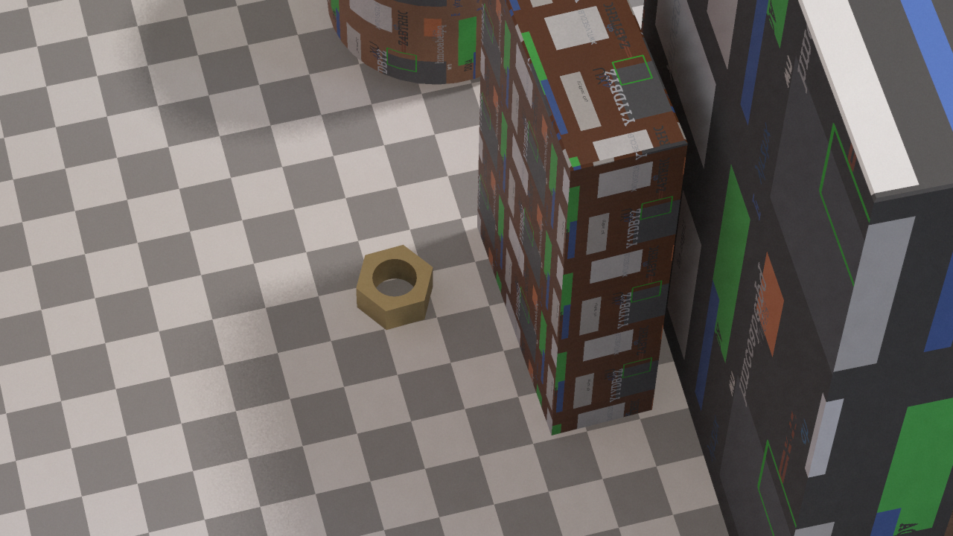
Work out whether the spot at (426, 419) or the box at (578, 199) is the more distant one.
the spot at (426, 419)
Is the nut at (391, 269) less than 49 centimeters away from where the picture was taken?
no
am i right that the spot at (740, 475) is further from camera than the spot at (916, 148)
yes
Depth estimate for the spot at (441, 382), please.
100.6 centimeters
I need to know if the spot at (409, 13) is closer than 300 centimeters to the camera.
yes
the depth at the spot at (645, 495)?
98.2 centimeters
